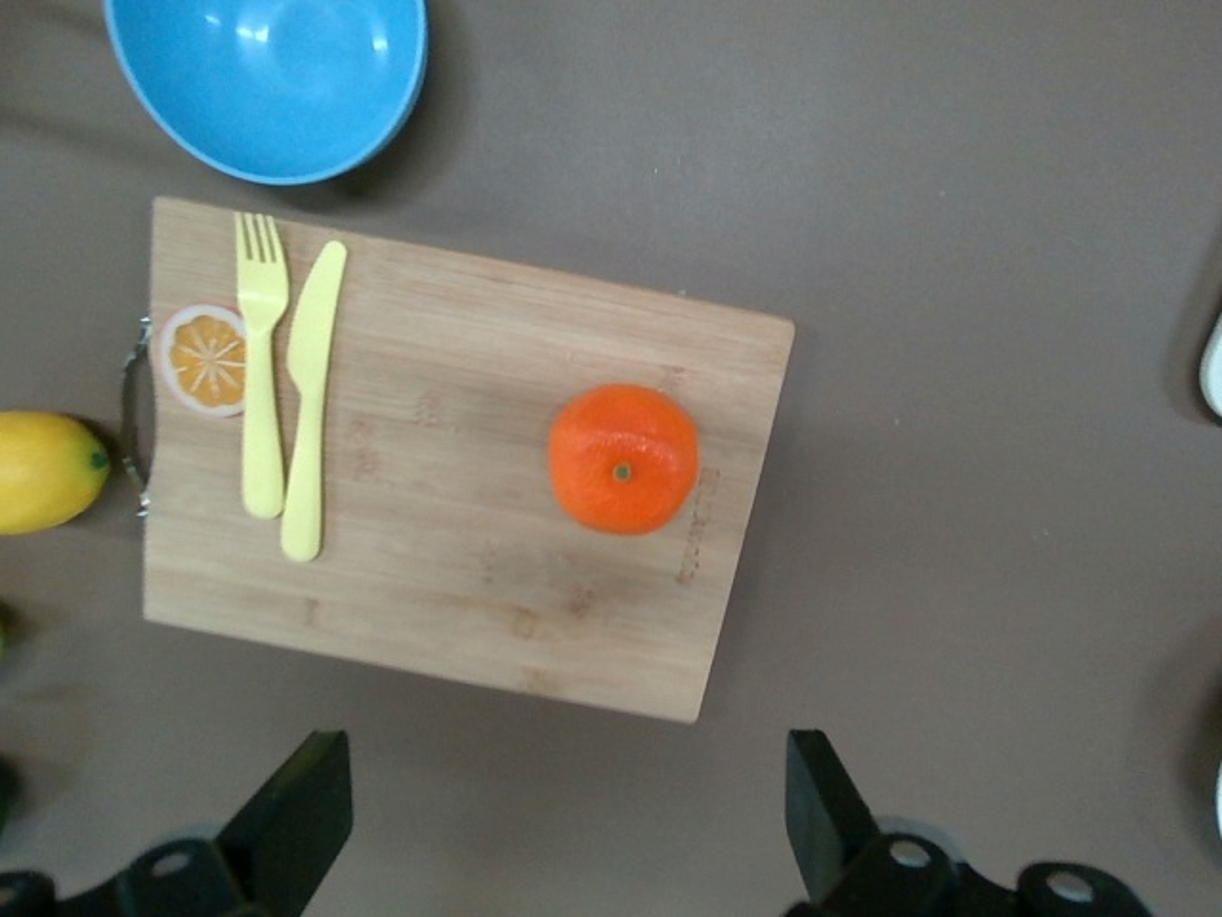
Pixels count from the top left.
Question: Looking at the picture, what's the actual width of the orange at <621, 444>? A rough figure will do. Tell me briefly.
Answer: Just about 70 millimeters.

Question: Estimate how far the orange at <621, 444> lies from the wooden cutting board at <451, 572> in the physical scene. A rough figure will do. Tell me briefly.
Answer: About 142 millimeters, straight-line.

